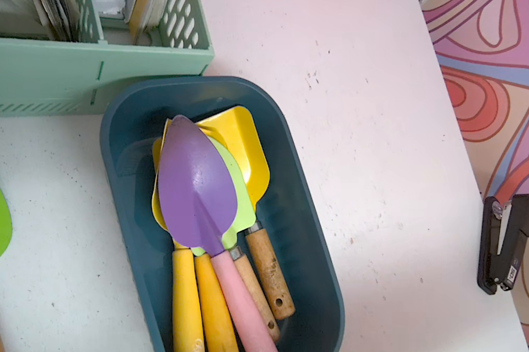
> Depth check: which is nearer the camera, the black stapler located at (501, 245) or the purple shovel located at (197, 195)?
the purple shovel
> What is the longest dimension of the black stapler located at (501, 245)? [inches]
roughly 5.5 in
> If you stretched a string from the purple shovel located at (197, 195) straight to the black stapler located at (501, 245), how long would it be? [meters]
roughly 0.499 m
